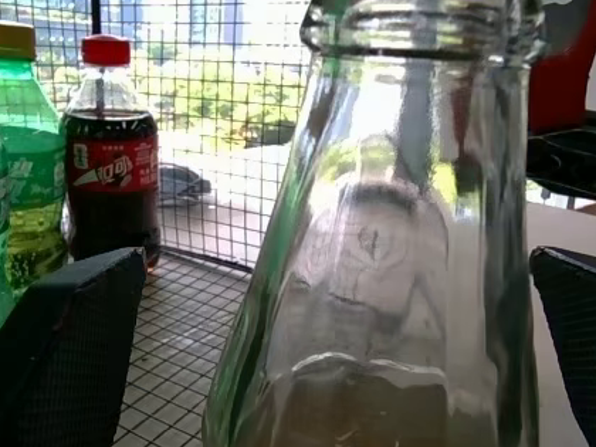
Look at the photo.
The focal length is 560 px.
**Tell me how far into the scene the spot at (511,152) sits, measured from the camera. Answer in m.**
approximately 0.081 m

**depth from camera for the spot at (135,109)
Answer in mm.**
approximately 348 mm

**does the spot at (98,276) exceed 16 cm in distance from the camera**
no

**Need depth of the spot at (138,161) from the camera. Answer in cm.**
approximately 34.5 cm

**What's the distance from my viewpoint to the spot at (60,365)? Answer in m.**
approximately 0.065 m

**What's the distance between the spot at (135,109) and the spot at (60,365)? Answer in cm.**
approximately 30.5 cm

